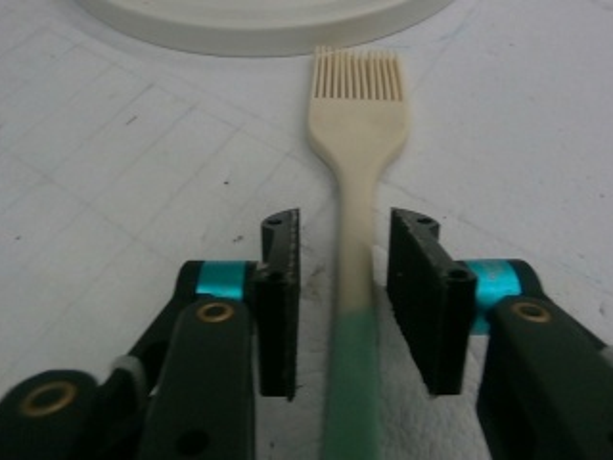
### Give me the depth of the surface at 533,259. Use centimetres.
~11.4cm

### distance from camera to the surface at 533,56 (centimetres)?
~15.4cm

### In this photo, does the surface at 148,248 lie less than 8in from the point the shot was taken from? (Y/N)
Y

